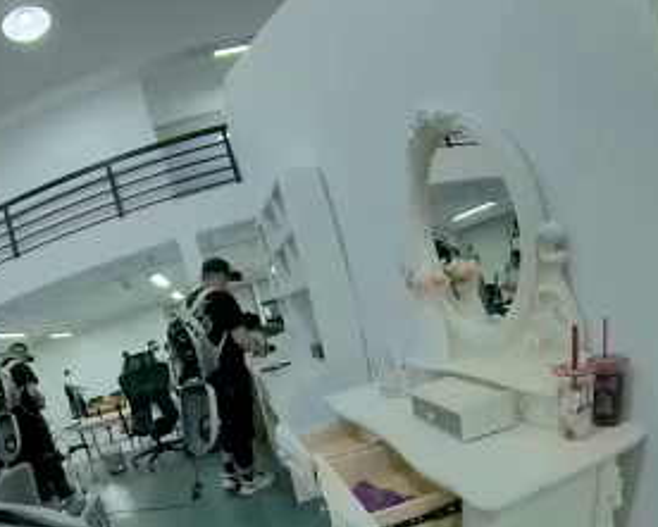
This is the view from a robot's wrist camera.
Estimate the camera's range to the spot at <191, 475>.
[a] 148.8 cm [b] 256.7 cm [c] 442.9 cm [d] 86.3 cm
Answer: [b] 256.7 cm
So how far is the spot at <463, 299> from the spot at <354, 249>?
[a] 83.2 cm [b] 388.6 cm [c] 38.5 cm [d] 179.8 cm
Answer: [a] 83.2 cm
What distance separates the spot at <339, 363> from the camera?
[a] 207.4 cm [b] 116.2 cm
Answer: [a] 207.4 cm
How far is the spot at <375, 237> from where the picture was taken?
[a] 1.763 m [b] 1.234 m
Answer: [a] 1.763 m
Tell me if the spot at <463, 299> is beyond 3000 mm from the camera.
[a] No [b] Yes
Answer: [a] No
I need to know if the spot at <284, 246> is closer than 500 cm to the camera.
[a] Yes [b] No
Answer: [a] Yes
